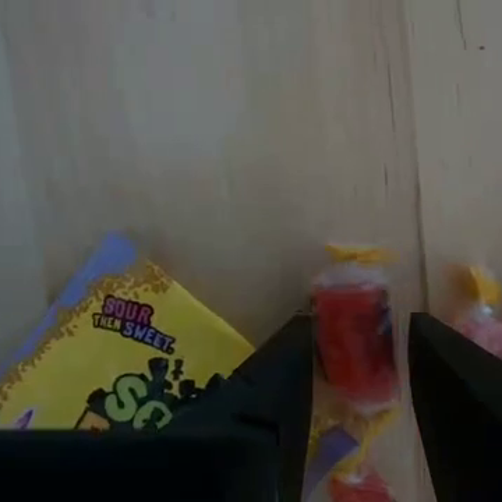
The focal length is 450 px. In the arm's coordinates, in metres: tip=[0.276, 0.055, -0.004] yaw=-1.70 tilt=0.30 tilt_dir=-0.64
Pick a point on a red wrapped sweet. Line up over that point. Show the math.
Red wrapped sweet: at (353, 324)
Where the gripper would land: (350, 330)
Error right in the image: about 0.001 m
Error up in the image: about 0.001 m
Image right, in the arm's axes = (cos(yaw), sin(yaw)) = (cos(-1.70), sin(-1.70)) = (-0.129, -0.992)
Image up, in the arm's axes = (-sin(yaw), cos(yaw)) = (0.992, -0.129)
Move = error right * image right + error up * image up = 0.001 * (-0.129, -0.992) + 0.001 * (0.992, -0.129) = (0.001, -0.001) m
Target = tip + move = (0.276, 0.055) + (0.001, -0.001) = (0.277, 0.054) m
Distance to move = sqrt(0.001^2 + (-0.001)^2) = 0.001 m
Lined up before the move (within 0.02 m)? 0.001 < 0.02, so yes
